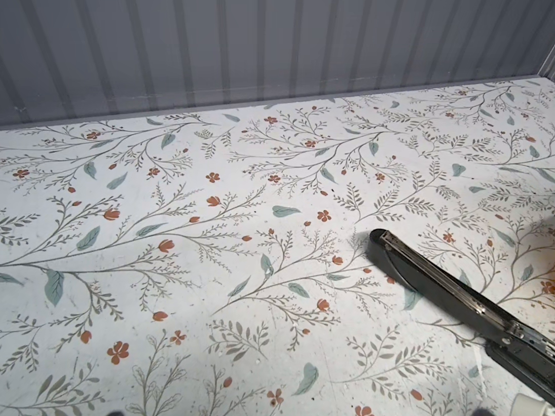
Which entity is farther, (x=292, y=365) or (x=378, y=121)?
(x=378, y=121)

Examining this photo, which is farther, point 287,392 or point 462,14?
point 462,14

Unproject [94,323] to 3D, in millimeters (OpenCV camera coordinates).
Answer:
(-152, 91, 289)

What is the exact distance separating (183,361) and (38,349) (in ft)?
0.37

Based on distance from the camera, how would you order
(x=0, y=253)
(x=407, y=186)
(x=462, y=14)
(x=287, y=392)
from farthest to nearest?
(x=462, y=14), (x=407, y=186), (x=0, y=253), (x=287, y=392)

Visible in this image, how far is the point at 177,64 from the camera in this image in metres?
0.52

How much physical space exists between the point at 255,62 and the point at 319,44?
108mm

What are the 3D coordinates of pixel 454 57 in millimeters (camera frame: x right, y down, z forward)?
(338, -267, 653)

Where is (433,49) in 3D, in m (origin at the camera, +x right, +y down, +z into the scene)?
(0.286, -0.269, 0.631)

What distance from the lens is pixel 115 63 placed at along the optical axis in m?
0.50

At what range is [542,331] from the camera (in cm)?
29.8

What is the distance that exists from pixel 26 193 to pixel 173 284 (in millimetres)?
207

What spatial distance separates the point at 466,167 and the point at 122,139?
18.31 inches

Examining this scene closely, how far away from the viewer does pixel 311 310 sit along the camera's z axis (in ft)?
1.00

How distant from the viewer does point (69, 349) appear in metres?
0.27

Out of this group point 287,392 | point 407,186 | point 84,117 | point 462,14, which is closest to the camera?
point 287,392

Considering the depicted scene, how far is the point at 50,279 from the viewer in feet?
1.03

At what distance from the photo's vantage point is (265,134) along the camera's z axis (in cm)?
49.4

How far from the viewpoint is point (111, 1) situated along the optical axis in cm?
45.5

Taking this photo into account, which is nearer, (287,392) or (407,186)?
(287,392)

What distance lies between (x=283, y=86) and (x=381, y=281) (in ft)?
1.25

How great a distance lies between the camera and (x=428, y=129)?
530mm

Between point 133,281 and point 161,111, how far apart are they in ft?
1.05
